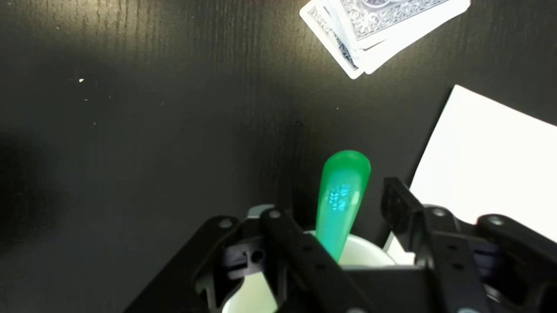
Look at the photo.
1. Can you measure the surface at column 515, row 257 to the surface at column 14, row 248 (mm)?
319 mm
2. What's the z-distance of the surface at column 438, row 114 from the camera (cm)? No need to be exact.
24 cm
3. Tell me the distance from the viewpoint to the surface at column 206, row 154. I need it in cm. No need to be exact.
24 cm
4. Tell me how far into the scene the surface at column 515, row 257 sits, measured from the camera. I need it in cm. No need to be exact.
11 cm
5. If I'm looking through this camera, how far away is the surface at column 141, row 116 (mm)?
236 mm
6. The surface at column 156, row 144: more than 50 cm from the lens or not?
No
